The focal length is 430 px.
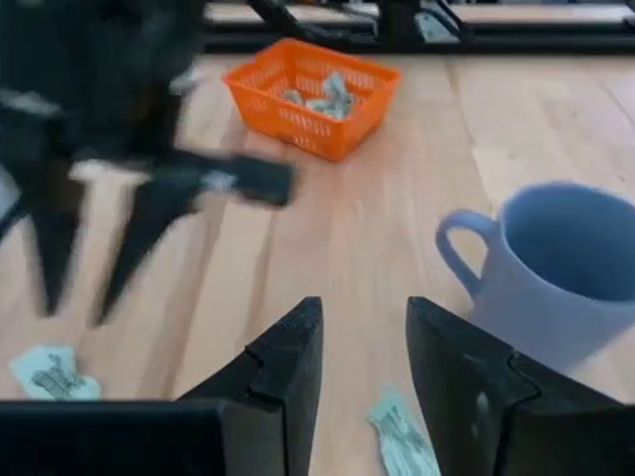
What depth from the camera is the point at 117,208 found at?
0.385 meters

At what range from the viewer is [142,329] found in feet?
0.979

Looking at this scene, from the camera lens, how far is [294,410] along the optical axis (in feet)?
0.213

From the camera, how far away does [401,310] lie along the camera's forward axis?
30.5cm

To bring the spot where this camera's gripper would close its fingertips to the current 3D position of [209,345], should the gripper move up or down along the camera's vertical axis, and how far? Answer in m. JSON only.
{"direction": "down", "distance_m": 0.053}

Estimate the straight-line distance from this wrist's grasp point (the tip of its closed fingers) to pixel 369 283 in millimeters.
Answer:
215

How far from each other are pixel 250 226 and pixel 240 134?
142 millimetres

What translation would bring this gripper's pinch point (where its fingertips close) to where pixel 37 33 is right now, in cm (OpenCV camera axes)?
(-10.1, -8.5, 2.8)

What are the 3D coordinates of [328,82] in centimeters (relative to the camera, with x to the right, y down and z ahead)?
(1.2, -17.1, 47.2)

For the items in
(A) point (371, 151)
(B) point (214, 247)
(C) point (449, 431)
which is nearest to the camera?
(C) point (449, 431)

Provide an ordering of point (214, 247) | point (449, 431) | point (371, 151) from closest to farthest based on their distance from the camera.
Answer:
point (449, 431) < point (214, 247) < point (371, 151)

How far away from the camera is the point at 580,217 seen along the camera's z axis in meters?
0.250

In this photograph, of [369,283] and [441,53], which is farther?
[441,53]

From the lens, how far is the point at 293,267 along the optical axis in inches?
13.14

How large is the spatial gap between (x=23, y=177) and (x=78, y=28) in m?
0.083

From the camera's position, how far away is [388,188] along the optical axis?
396mm

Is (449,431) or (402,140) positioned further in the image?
(402,140)

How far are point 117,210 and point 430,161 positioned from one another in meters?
0.298

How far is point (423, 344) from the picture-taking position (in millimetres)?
90

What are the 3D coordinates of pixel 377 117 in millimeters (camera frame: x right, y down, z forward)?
(62, -124, 441)

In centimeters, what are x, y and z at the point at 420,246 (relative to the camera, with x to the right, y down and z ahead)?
(8.3, 0.7, 34.6)

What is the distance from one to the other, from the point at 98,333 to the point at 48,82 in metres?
0.205

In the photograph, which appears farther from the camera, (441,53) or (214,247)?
(441,53)

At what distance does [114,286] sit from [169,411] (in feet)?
0.623

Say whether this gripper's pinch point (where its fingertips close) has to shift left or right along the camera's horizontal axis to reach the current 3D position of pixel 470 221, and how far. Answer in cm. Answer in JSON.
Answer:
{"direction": "right", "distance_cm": 7.7}

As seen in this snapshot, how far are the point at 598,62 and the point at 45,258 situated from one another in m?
0.656

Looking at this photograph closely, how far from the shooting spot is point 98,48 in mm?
139
